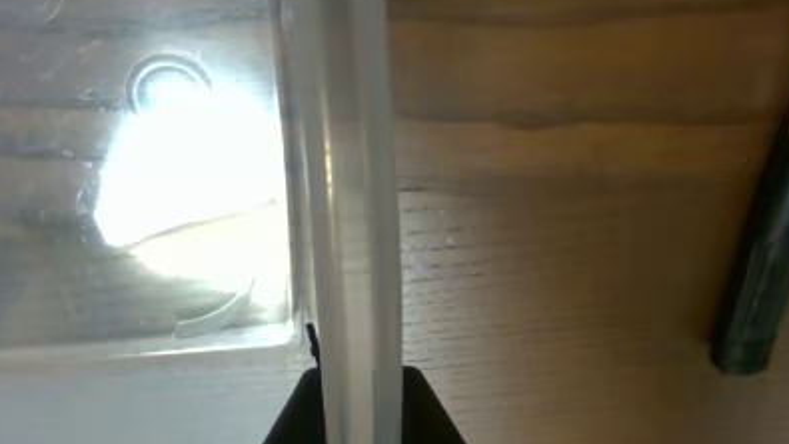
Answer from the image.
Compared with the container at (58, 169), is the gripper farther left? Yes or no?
no
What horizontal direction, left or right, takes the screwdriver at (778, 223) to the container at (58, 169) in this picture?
left
